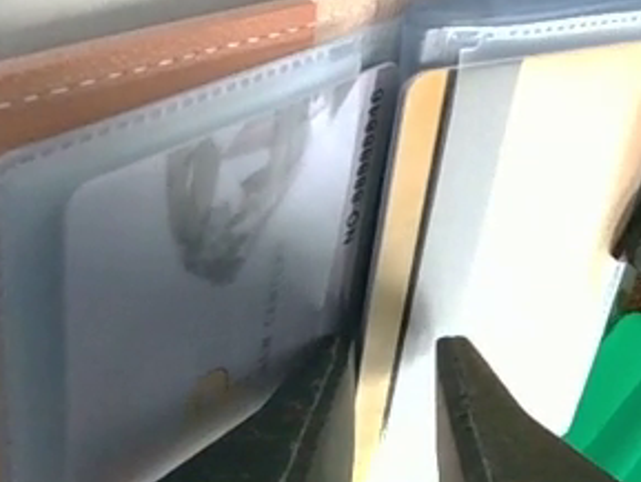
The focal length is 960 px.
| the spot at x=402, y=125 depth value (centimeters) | 13.1 |
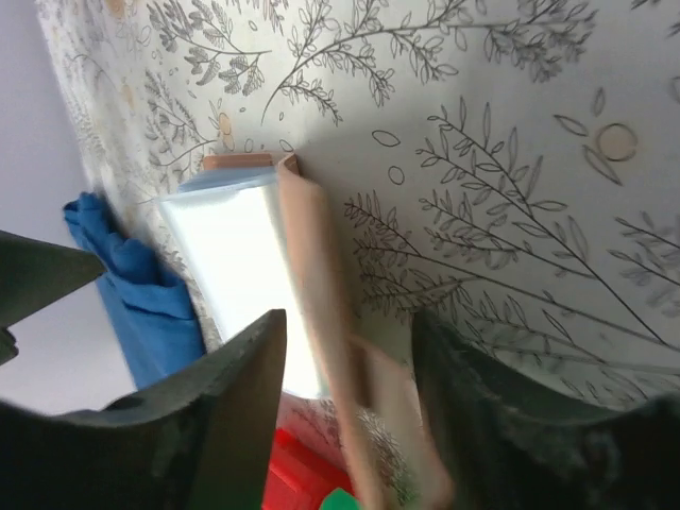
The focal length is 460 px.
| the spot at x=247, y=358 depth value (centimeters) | 10.0 |
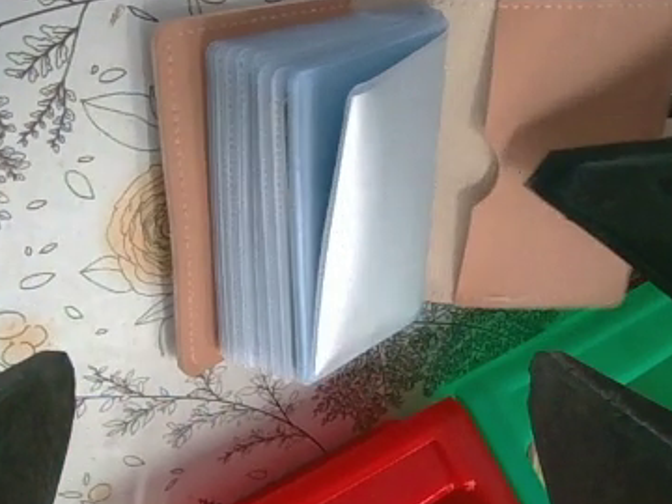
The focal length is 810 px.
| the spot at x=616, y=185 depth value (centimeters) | 22.4 |
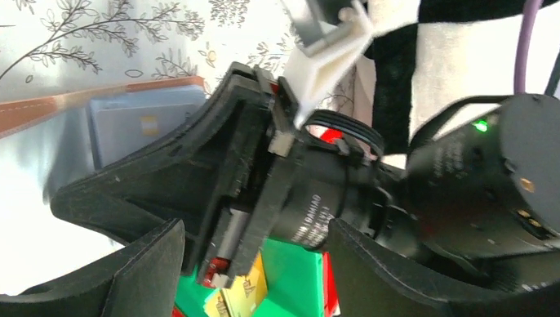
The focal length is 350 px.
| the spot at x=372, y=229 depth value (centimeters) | 17.5 |
